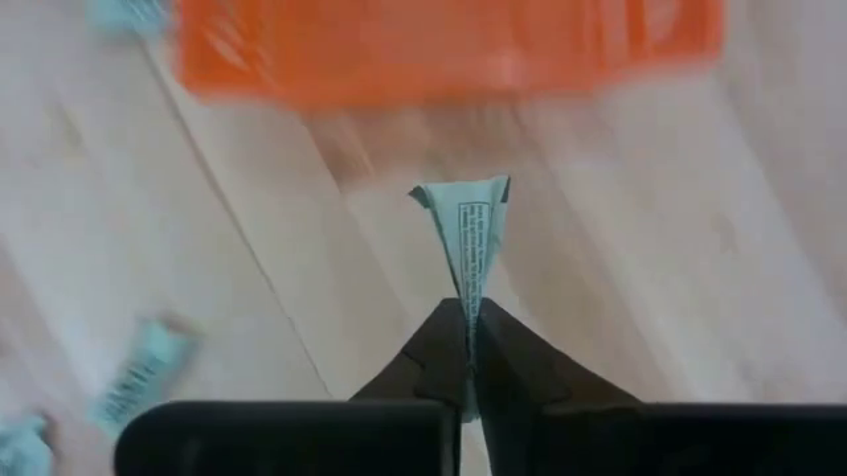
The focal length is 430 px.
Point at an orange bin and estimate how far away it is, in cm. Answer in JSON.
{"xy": [315, 53], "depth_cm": 17.8}
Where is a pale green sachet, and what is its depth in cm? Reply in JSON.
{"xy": [163, 345], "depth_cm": 17.5}
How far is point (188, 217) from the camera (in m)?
0.182
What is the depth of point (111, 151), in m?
0.183
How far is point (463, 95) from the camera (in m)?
0.177
